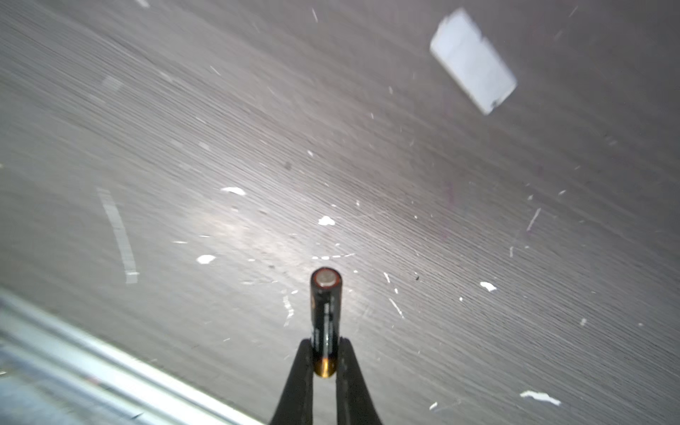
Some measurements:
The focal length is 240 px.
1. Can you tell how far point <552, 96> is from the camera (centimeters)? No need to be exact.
16 centimeters
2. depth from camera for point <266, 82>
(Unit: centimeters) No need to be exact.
17 centimeters
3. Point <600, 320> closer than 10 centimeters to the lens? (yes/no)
no
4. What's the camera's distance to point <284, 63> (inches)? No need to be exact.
7 inches
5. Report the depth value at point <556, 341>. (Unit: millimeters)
194 millimeters
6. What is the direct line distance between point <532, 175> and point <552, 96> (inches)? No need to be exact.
2 inches
